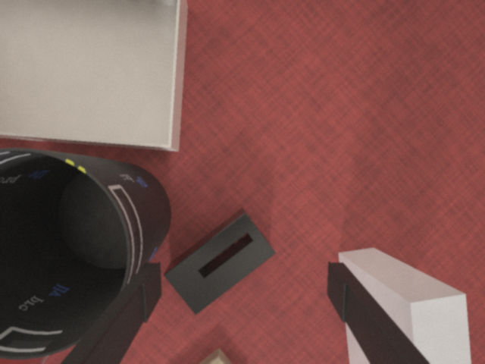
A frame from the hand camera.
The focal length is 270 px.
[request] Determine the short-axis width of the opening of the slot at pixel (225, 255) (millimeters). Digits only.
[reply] 7
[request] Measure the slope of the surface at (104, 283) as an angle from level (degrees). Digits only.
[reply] 89
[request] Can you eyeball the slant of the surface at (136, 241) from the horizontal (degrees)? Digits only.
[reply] 90
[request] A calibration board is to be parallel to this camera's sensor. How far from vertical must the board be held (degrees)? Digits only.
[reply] 85
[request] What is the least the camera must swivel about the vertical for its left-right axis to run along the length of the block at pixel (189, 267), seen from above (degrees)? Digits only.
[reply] 37
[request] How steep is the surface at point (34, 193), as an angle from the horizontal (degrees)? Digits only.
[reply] 89
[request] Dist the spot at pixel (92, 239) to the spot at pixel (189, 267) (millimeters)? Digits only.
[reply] 72
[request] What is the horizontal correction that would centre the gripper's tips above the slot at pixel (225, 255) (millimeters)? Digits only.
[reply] 11
